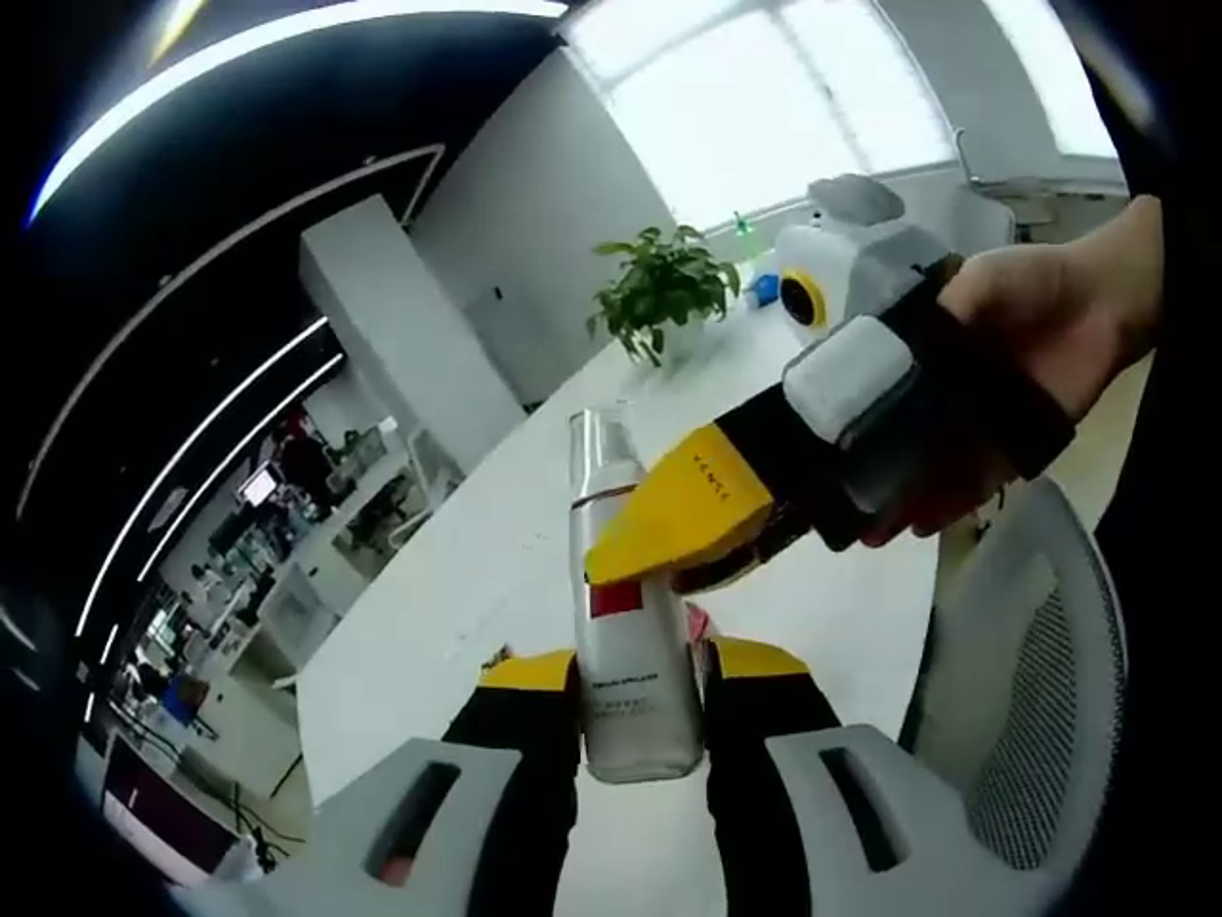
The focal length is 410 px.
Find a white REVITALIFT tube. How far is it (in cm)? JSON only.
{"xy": [634, 658], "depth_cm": 9.5}
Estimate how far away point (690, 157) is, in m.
1.840
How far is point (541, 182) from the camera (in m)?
2.344
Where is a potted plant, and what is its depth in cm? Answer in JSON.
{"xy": [673, 285], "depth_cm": 86.2}
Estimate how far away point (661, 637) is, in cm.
9.8
